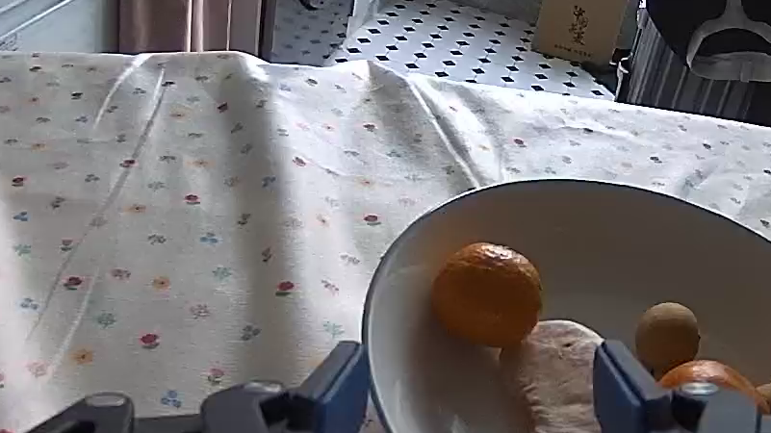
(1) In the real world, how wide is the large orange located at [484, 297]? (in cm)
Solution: 3.8 cm
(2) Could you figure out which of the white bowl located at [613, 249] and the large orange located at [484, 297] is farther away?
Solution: The white bowl
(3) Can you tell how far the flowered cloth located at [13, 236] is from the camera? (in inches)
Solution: 10.1 in
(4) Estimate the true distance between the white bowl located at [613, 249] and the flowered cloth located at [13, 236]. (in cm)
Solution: 26.0 cm
